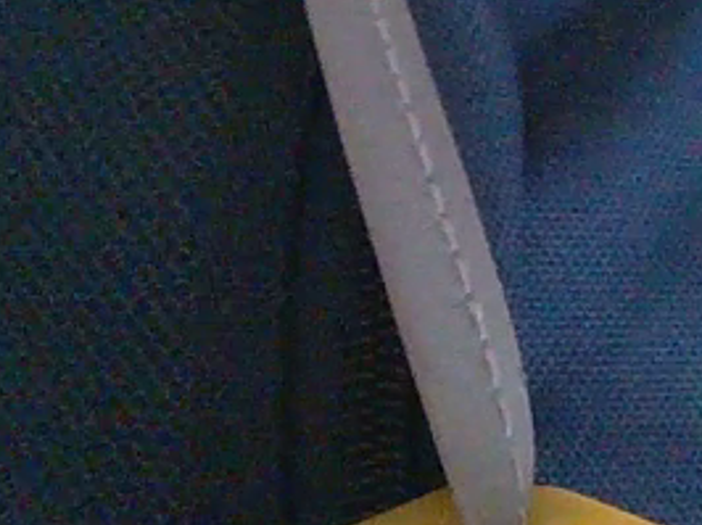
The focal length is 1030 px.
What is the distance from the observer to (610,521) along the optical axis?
0.082 meters

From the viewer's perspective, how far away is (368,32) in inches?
3.47

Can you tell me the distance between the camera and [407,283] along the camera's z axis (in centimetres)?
8.1

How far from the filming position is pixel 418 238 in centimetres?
8.2

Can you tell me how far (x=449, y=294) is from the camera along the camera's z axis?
0.264ft
